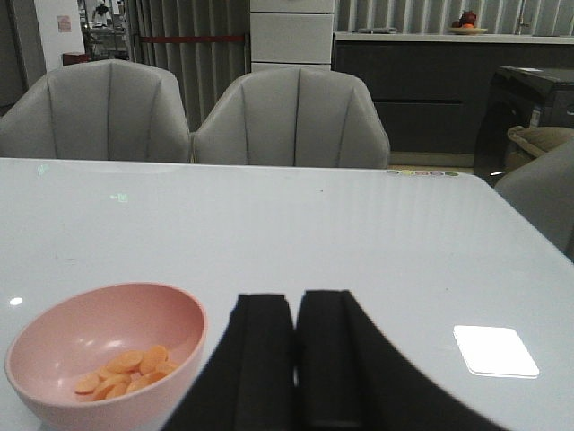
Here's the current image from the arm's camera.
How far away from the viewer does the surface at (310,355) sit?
9.0 centimetres

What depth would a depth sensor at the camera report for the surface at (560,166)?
71.7 centimetres

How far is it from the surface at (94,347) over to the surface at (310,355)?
31.5 centimetres

